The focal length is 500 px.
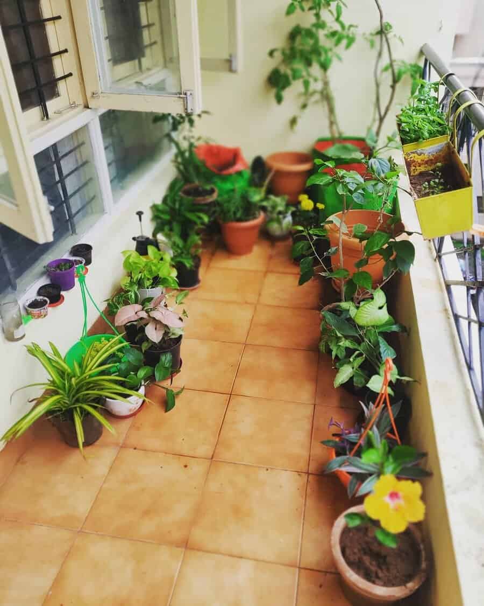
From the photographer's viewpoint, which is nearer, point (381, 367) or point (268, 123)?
point (381, 367)

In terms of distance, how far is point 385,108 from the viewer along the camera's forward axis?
3.56 metres

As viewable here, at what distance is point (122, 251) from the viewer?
2666 millimetres

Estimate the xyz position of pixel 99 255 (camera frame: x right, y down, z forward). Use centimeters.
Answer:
(-77, -26, 270)

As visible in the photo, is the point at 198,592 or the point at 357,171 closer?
the point at 198,592

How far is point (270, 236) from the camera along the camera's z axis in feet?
12.1

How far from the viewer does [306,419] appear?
2252 mm

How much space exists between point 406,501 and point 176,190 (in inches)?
107

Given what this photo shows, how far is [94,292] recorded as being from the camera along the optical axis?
2.64 meters

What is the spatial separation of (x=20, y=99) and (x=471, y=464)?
7.09 feet

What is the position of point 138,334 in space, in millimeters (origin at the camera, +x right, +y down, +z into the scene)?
(-499, 153, 2410)

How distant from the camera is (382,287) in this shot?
2791 millimetres

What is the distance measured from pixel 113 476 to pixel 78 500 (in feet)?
0.52

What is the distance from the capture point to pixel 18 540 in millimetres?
1809

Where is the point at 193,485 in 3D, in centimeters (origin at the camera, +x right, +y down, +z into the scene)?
(-19, 73, 199)

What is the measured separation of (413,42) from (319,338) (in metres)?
2.12

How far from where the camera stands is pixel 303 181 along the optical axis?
3.83 meters

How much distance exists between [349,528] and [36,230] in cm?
143

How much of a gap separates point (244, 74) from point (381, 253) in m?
2.25

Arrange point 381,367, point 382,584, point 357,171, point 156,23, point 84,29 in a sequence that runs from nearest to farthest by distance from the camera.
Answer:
point 382,584, point 381,367, point 84,29, point 156,23, point 357,171

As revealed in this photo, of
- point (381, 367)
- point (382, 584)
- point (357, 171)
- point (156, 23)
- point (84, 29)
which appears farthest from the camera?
point (357, 171)

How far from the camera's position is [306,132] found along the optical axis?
3781mm
